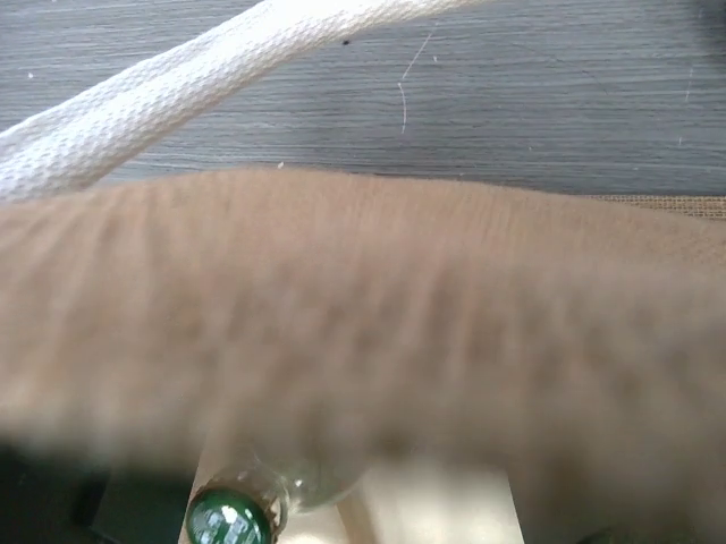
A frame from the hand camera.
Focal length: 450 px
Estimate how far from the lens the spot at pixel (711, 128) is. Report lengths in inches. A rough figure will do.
Approximately 9 in.
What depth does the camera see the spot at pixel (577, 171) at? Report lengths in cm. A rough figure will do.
Approximately 24 cm.
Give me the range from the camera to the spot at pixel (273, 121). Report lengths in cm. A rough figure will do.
Approximately 27 cm.
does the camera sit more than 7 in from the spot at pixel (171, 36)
Yes.
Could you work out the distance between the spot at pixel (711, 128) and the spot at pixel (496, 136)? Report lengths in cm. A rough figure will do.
Approximately 10 cm.
